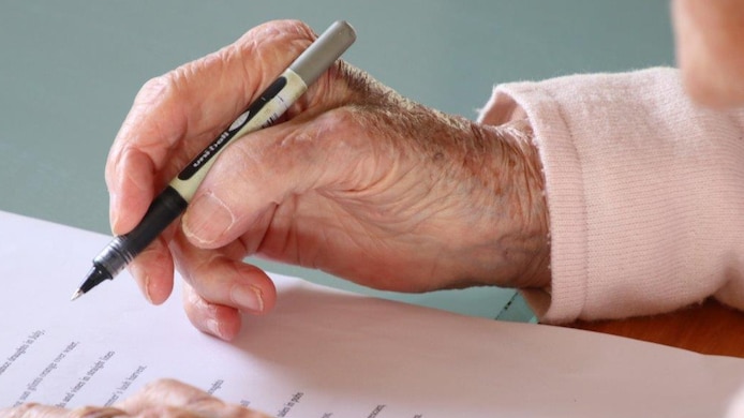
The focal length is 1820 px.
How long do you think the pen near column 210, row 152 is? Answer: 128 millimetres
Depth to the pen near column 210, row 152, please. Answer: 595 millimetres
